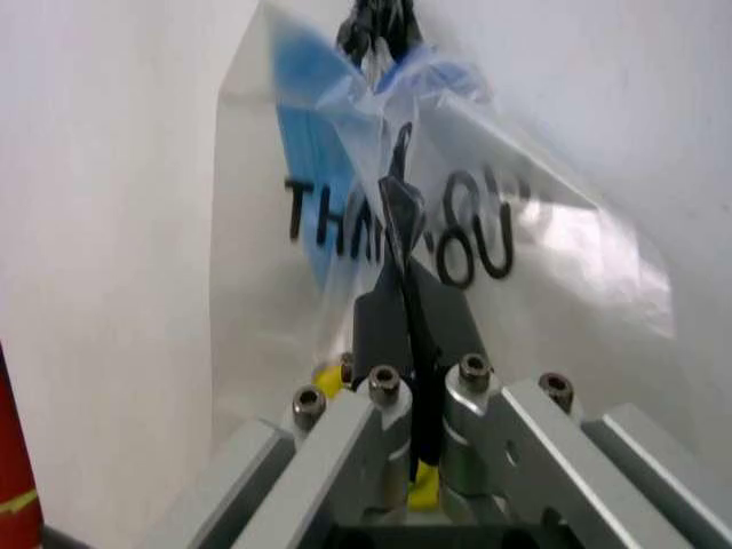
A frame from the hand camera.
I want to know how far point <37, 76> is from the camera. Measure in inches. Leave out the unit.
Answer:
20.1
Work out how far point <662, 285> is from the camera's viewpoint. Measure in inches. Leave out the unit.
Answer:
10.9
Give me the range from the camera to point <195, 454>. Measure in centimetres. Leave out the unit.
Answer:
51.4
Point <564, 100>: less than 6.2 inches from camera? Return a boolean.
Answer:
false
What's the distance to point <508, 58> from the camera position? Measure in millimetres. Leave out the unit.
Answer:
291
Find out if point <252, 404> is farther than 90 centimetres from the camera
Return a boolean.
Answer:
false
